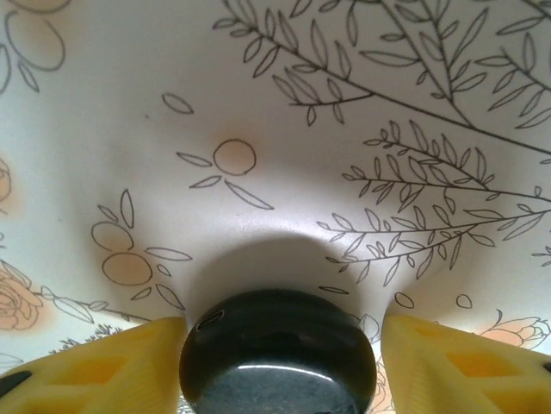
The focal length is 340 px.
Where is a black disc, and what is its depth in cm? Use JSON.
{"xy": [277, 354], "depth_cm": 7.0}
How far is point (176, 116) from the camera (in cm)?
6.4
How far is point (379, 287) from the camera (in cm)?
8.5
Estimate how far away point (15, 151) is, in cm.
6.8
